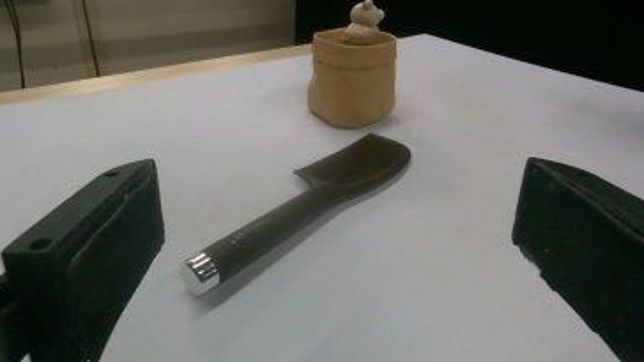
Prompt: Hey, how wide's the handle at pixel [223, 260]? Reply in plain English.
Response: I'd say 18 mm.

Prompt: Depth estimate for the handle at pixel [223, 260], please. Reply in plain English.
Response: 184 mm from the camera.

